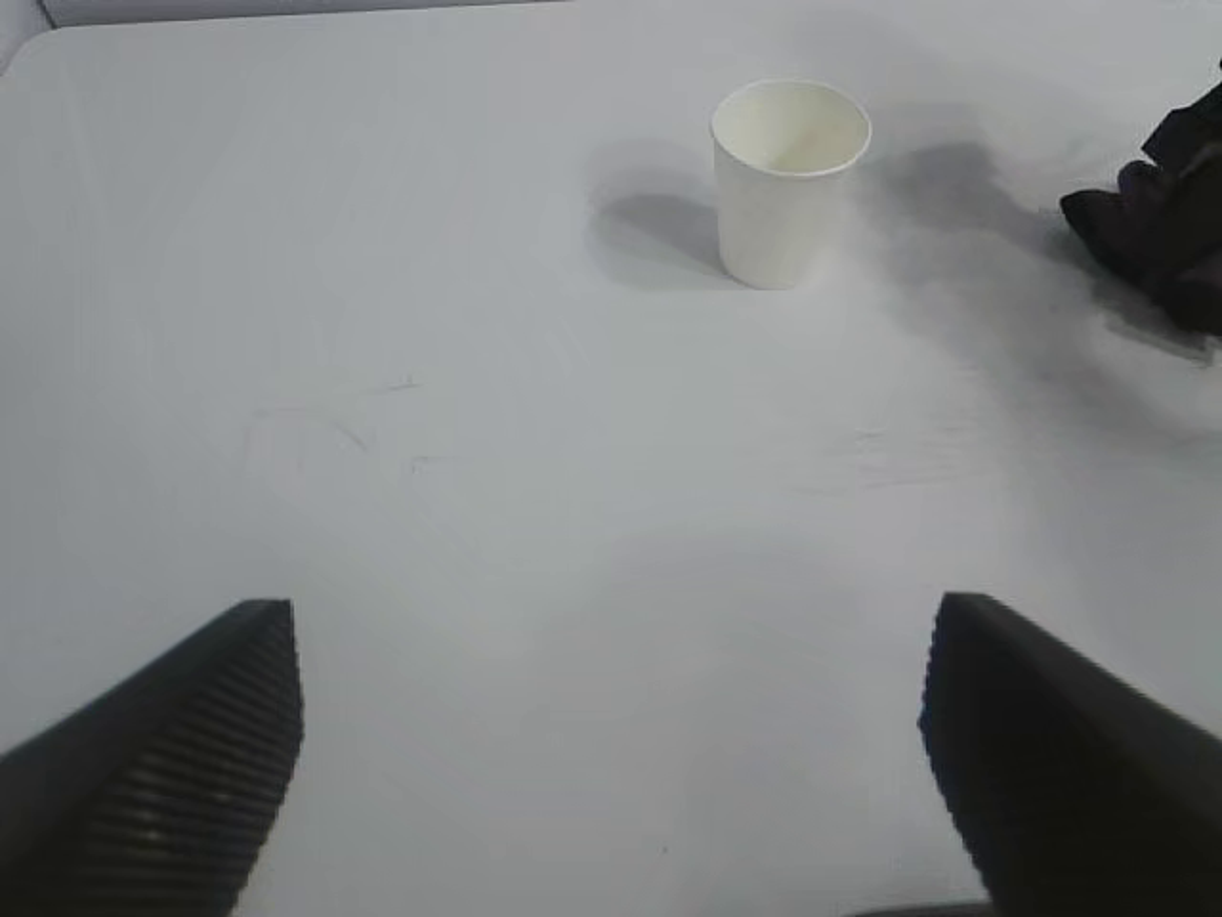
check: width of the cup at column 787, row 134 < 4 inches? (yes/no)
Yes
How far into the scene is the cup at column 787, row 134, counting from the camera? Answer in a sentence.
Measured from the camera, the cup at column 787, row 134 is 19.4 inches away.
